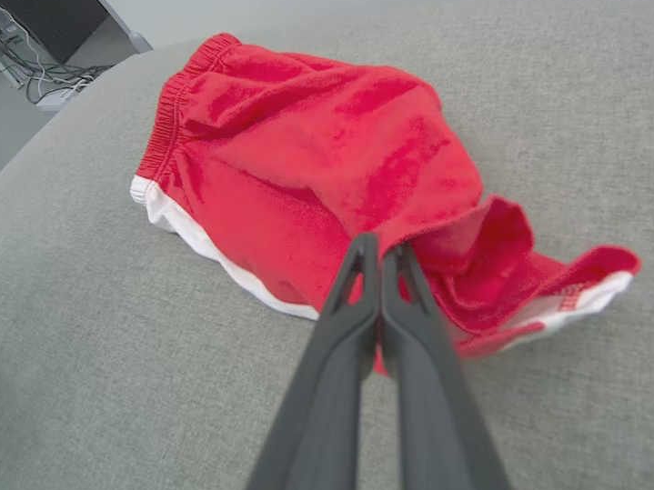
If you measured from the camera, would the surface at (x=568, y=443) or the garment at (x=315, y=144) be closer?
The surface at (x=568, y=443)
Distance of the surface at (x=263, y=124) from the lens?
26.3 centimetres
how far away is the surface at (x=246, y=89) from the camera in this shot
27.4 centimetres
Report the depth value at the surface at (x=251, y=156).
25.1 centimetres
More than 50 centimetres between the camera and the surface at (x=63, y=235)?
No
